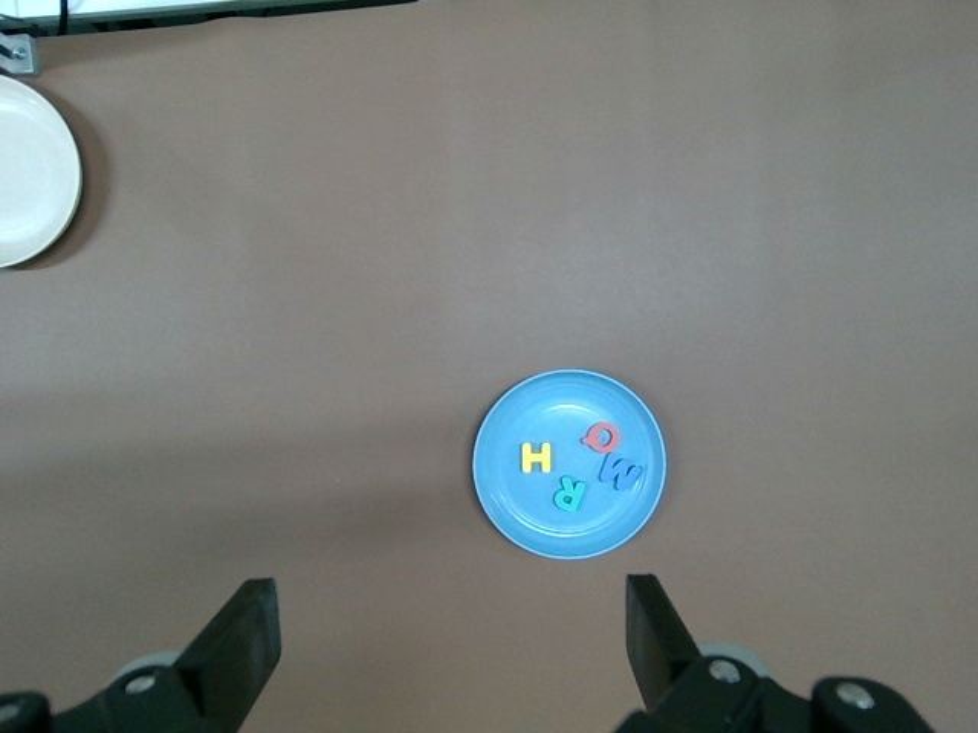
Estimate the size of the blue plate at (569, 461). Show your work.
True size ≈ 19.6 cm
Edges: (474, 464), (665, 464)
Size in pixels = 665 − 474 = 191 px
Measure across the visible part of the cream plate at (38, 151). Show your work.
True size ≈ 15.9 cm
Edges: (40, 95), (40, 251)
Size in pixels = 251 − 95 = 156 px
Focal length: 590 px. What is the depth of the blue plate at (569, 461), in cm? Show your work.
Distance from the camera = focal length × true size ÷ size in pixels = 590 × 19.6 ÷ 191 = 60.5 cm
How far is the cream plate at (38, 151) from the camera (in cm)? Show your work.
Distance from the camera = focal length × true size ÷ size in pixels = 590 × 15.9 ÷ 156 = 60.1 cm
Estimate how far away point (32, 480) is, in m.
0.64
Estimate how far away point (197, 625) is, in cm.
64.5
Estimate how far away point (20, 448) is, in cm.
63.9
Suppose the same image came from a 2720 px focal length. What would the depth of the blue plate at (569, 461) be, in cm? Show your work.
Distance from the camera = focal length × true size ÷ size in pixels = 2720 × 19.6 ÷ 191 = 279.1 cm
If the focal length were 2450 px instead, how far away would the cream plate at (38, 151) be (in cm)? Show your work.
Distance from the camera = focal length × true size ÷ size in pixels = 2450 × 15.9 ÷ 156 = 249.7 cm
